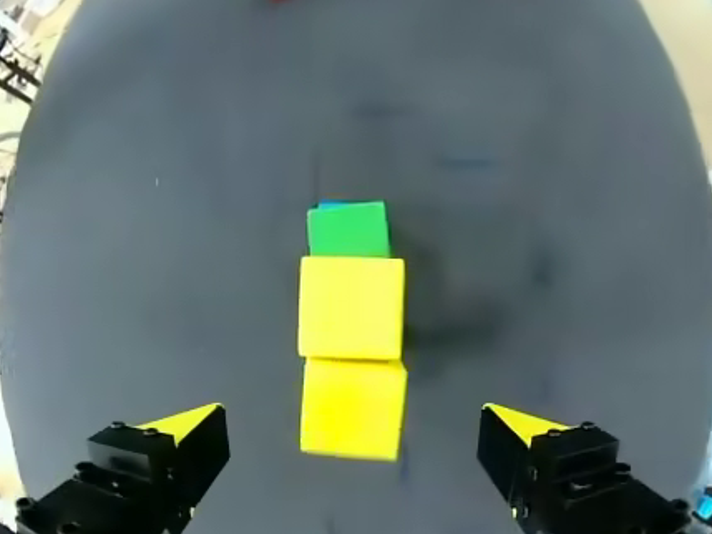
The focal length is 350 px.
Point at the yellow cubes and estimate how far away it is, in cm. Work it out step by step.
Position in the image: (351, 355)
Opposite edges: (349, 361), (353, 256)
Span in pixels = √((353 - 349)² + (361 - 256)²) = 105 px
Actual span ≈ 3.1 cm
Distance = focal length × actual span / span in pixels = 350 × 3.1 / 105 = 10.3 cm
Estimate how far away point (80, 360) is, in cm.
19.4
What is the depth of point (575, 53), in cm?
19.5
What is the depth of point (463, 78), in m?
0.196
